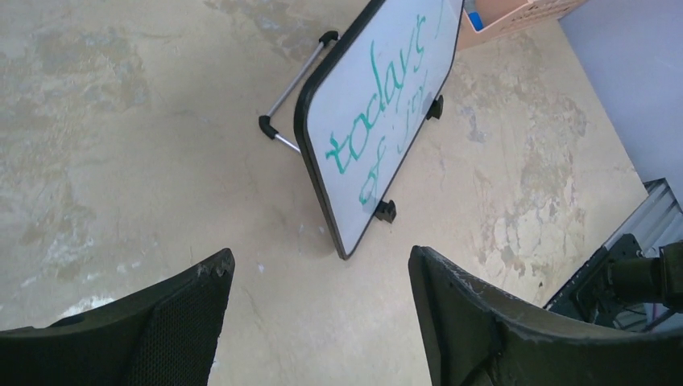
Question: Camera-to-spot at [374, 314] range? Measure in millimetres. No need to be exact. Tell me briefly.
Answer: Looks like 356 mm.

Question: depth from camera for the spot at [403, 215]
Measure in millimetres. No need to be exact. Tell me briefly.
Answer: The camera is 399 mm from the spot at [403, 215].

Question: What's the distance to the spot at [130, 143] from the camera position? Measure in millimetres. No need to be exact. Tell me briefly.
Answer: Looks like 297 mm.

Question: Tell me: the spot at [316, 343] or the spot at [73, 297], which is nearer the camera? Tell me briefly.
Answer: The spot at [73, 297] is nearer.

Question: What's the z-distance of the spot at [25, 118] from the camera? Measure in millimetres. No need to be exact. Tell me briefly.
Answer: Roughly 270 mm from the viewpoint.

